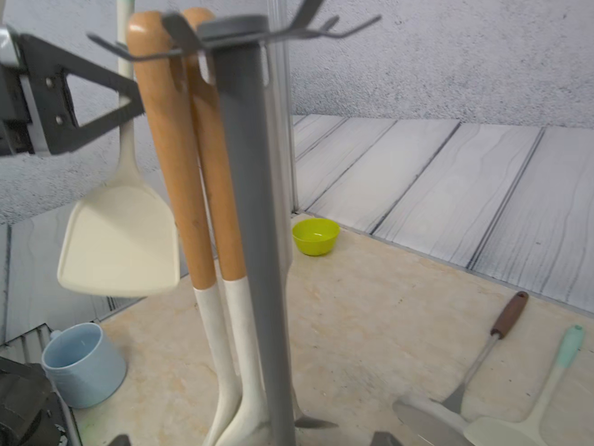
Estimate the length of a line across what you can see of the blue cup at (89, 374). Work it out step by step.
True span ≈ 12.4 cm
Edges: (60, 331), (106, 398)
Span in pixels = sqrt((106 - 60)^2 + (398 - 331)^2) = 81 px
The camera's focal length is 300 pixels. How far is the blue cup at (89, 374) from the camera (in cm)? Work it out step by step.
Depth = focal length * true span / span in pixels = 300 * 12.4 / 81 = 45.9 cm
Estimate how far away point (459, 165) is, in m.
0.577
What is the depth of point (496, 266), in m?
0.575
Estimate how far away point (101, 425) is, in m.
0.448
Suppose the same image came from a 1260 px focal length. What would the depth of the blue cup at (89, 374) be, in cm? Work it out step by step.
Depth = focal length * true span / span in pixels = 1260 * 12.4 / 81 = 192.9 cm
